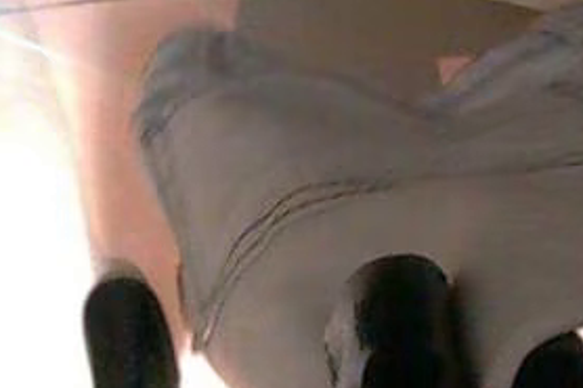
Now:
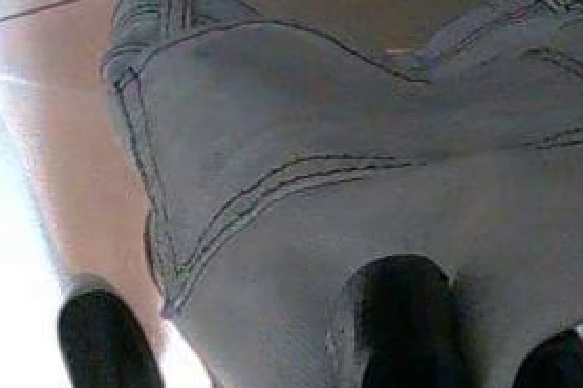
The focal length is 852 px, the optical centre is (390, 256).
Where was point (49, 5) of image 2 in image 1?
out of view
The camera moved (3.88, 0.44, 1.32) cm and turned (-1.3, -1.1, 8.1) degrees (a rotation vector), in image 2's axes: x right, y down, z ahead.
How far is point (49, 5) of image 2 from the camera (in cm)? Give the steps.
Match in image 1: out of view, so can't triangulate
Estimated depth ≈ 64.9 cm
